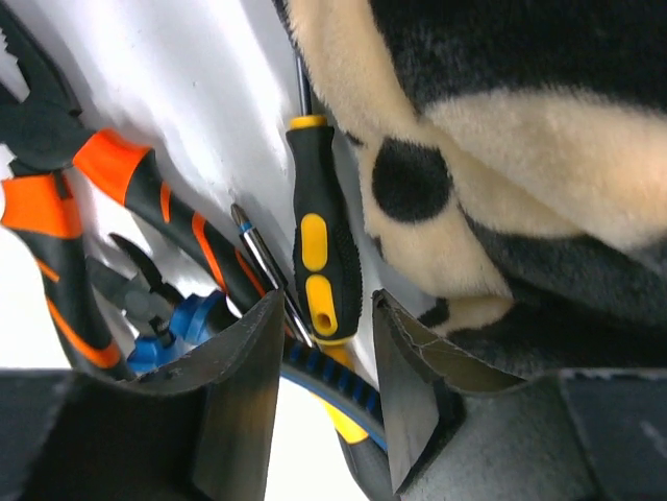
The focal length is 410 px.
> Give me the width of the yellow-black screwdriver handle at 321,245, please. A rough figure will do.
Best guess: 2 centimetres.
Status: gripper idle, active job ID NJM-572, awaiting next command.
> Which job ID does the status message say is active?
NJM-572
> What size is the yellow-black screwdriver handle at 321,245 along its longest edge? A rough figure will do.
I'd say 10 centimetres.
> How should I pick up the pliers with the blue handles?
Move aside whatever lies over them, then lift them by their blue handles while keeping clear of the cutting jaws.
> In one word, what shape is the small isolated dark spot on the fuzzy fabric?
Round
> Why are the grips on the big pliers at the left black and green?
They're actually black and orange, not green.
